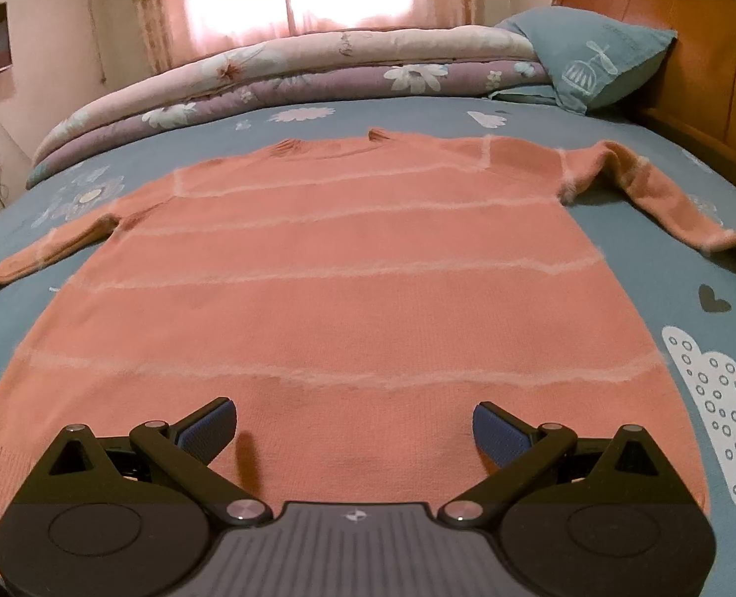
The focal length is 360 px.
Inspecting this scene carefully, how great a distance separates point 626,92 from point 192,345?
1.044m

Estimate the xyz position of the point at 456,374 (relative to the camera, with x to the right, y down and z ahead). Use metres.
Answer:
(0.043, 0.037, 0.175)

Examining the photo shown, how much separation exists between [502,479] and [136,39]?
303.7 cm

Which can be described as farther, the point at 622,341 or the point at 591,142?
the point at 591,142

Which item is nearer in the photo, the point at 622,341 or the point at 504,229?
the point at 622,341

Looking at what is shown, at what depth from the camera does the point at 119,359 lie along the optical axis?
19.6 cm

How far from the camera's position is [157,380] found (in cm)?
18.2

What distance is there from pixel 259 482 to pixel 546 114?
870 mm

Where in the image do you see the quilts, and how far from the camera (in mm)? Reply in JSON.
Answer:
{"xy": [294, 86], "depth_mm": 863}

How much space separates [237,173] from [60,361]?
1.078 feet

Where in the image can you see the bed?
(715,261)

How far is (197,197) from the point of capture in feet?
1.291

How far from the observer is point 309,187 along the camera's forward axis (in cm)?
37.4

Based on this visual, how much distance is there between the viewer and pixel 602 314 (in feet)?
0.633

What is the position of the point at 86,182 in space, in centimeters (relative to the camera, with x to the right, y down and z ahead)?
(-62.5, -27.2, 62.2)

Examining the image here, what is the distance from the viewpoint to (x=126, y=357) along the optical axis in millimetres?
198

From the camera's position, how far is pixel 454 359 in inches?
7.17

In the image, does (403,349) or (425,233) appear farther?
(425,233)

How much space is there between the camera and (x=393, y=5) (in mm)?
1780
